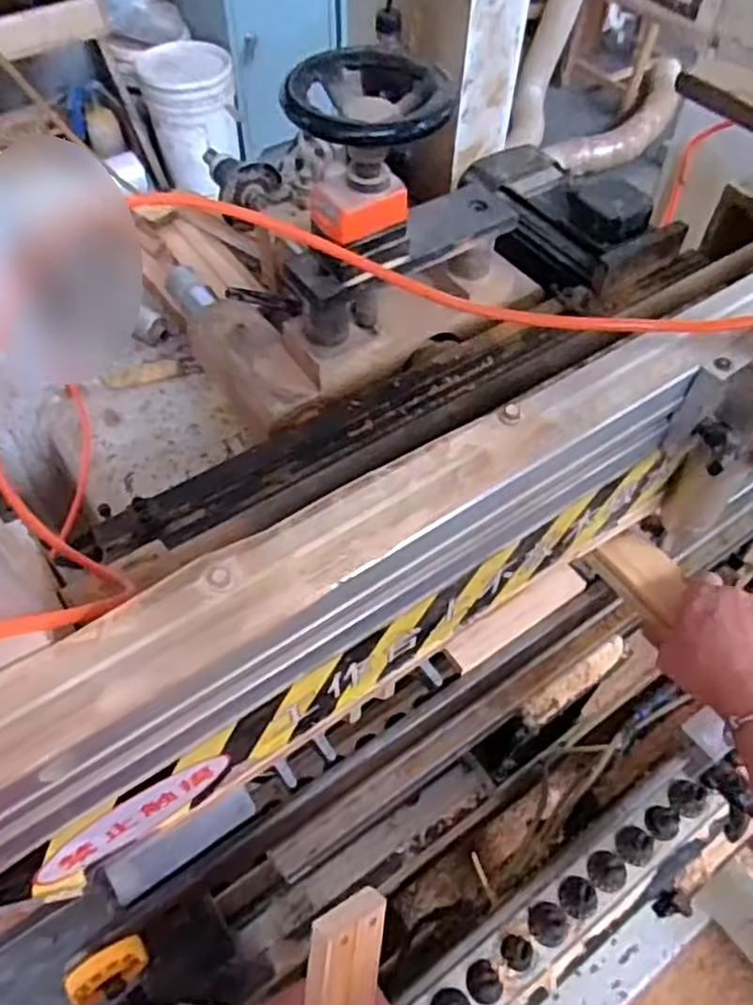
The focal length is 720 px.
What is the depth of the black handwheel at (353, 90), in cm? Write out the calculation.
Endpoints: (286, 76), (448, 121)
Real size ≈ 11.7 cm
Size in the image = √((448 - 286)² + (121 - 76)²) = 168 px
Distance from the camera = focal length · real size / size in the image = 720 · 11.7 / 168 = 50.1 cm
